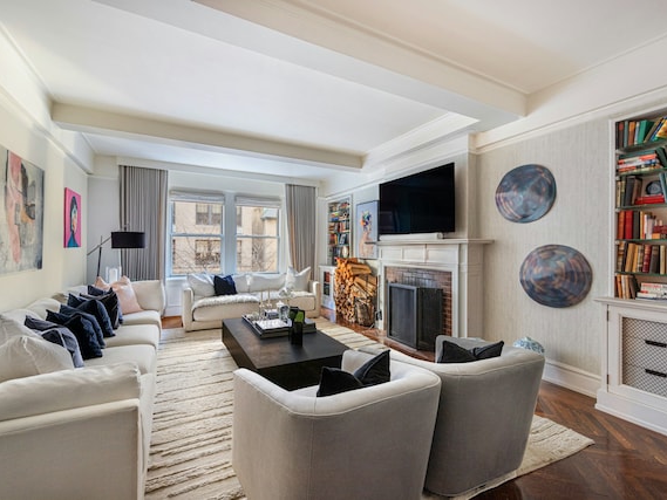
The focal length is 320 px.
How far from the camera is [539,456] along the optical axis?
193 cm

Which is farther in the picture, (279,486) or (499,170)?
(499,170)

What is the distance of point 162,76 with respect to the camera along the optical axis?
275 centimetres

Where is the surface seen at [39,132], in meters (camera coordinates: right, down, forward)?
(-2.78, -1.11, 3.01)

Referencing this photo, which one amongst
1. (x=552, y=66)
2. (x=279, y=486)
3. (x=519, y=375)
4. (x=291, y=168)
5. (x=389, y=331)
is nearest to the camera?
(x=279, y=486)

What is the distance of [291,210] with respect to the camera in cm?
663

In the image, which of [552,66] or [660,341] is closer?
[660,341]

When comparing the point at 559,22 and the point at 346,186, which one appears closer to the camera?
the point at 559,22

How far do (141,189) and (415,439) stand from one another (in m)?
5.75

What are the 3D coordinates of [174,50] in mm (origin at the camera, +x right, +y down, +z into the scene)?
(-1190, -1489, 2378)

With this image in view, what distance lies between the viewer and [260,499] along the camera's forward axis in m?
1.31

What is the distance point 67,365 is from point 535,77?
13.0 ft

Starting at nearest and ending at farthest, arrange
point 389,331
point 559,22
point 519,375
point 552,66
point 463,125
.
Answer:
point 519,375, point 559,22, point 552,66, point 463,125, point 389,331

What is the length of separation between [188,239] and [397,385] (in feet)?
18.7

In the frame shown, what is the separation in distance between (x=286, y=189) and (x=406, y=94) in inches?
167

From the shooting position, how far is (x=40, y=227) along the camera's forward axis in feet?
9.91

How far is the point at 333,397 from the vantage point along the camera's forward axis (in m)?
1.15

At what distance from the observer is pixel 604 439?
6.87ft

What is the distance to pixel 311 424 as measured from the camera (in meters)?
1.07

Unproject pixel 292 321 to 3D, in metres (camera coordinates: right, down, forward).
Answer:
(-0.41, 0.71, 3.15)

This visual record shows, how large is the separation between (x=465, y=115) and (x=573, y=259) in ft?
5.44

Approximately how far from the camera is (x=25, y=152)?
9.00 ft

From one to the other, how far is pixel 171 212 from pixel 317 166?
2.91 meters
